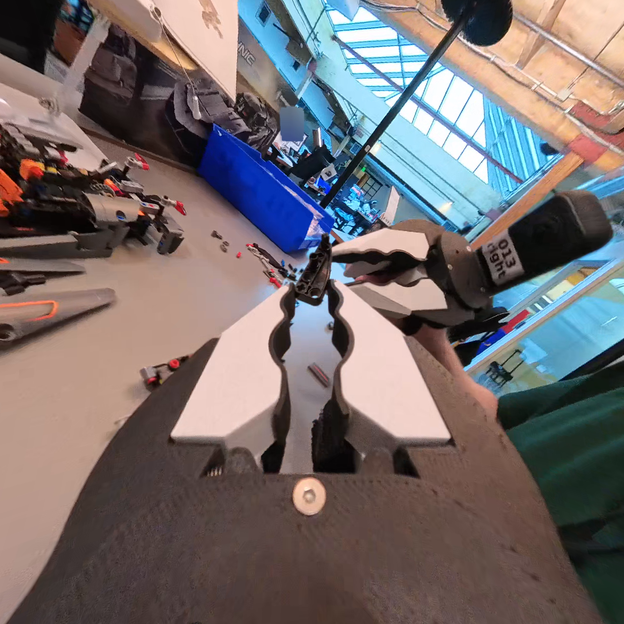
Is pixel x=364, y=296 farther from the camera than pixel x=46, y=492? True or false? True.
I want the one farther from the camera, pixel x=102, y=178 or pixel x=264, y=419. Pixel x=102, y=178.
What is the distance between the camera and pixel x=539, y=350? 375.2 cm.
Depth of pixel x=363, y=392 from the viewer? 7.4 cm.
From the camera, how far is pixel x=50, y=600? 4.1 cm.
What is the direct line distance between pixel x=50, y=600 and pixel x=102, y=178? 34.4 cm.
